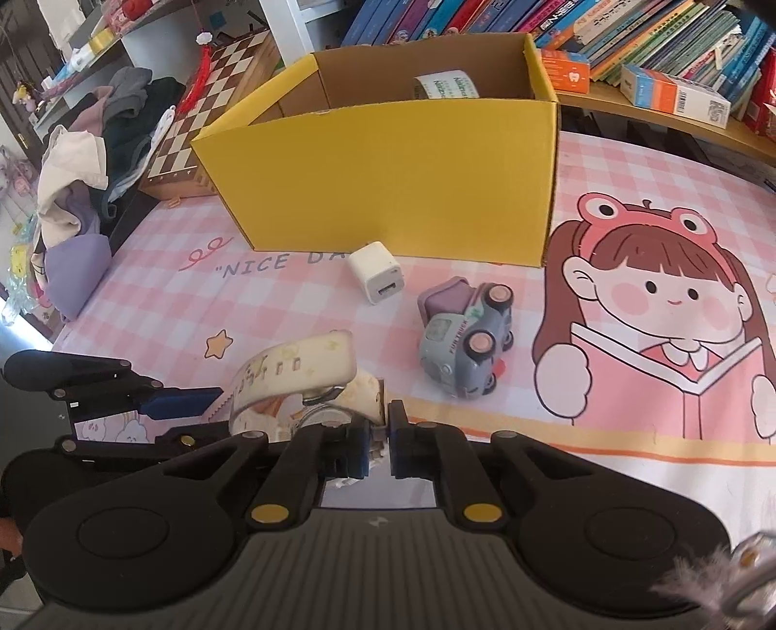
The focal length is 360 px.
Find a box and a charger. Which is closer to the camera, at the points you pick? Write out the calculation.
Box: at (330, 158), depth: about 19.8 cm
Charger: at (378, 272), depth: about 22.0 cm
Compare the depths: 19.8 < 22.0
Closer: box
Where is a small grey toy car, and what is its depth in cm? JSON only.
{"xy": [467, 322], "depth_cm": 16.7}
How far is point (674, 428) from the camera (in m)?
0.142
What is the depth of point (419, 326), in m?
0.220
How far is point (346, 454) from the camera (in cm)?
9.6
